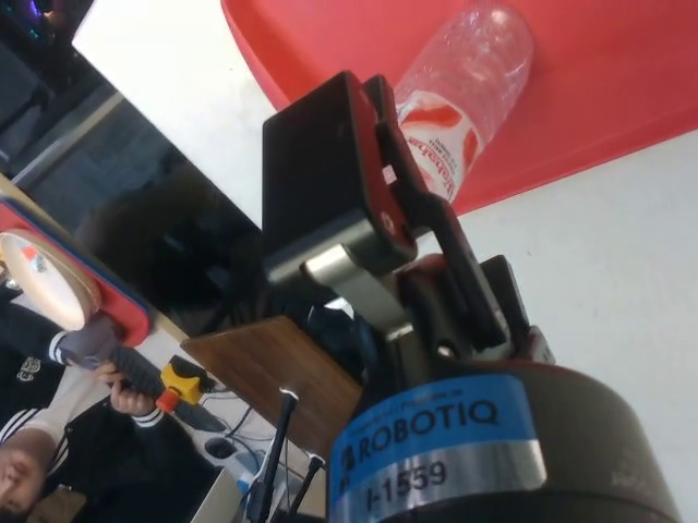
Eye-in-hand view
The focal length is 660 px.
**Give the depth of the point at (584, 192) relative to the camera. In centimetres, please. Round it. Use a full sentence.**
Looking through the camera, the point at (584, 192) is about 50cm away.

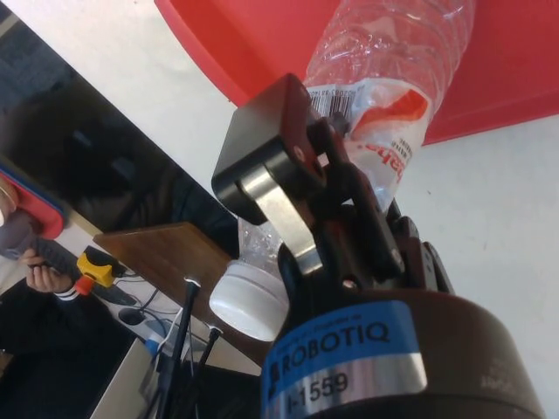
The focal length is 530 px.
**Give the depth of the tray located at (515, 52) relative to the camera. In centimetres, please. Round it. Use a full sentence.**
Looking through the camera, the tray located at (515, 52) is about 34cm away.

